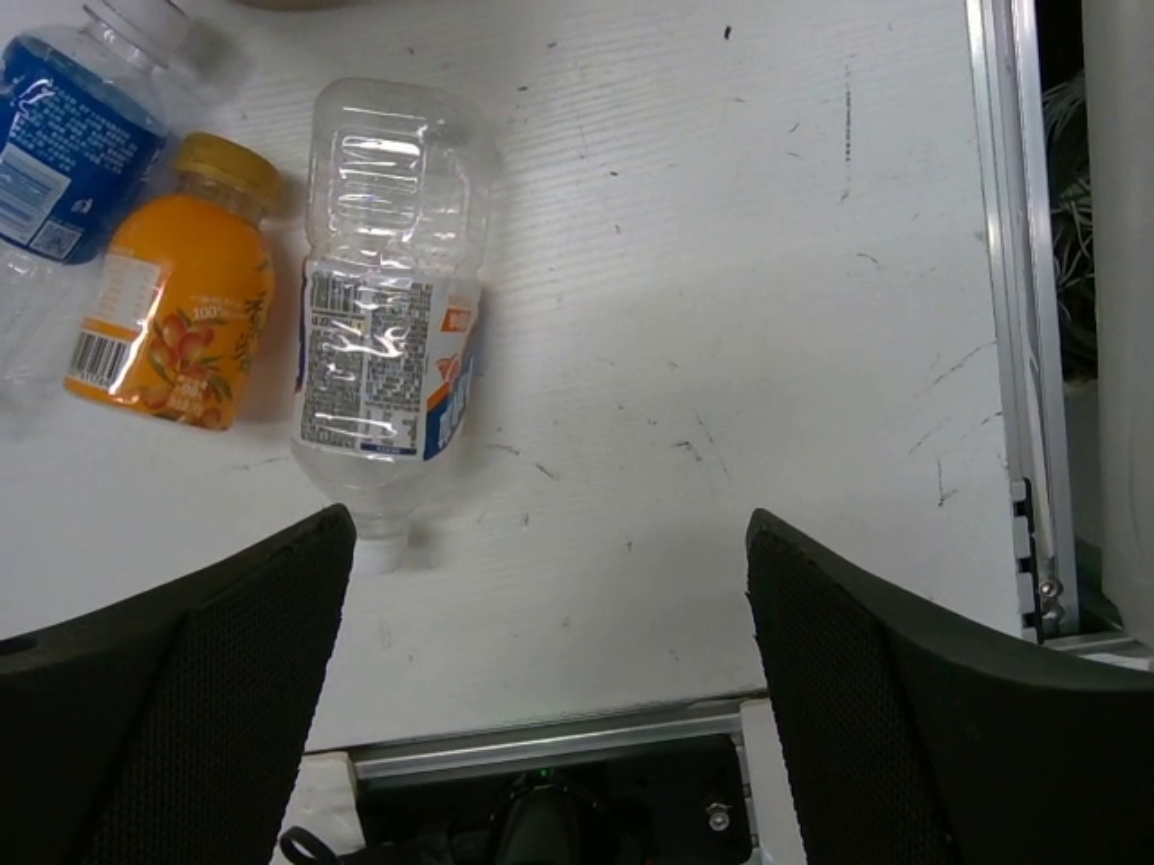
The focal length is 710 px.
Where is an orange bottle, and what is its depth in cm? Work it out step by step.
Position in the image: (166, 346)
Edges: (145, 414), (231, 142)
Size in pixels = √((231 - 145)² + (414 - 142)²) = 285 px
Real size ≈ 11.7 cm
Depth = focal length · real size / size in pixels = 710 · 11.7 / 285 = 29.1 cm
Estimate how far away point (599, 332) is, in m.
0.327
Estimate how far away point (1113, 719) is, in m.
0.047
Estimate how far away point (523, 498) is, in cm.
34.3
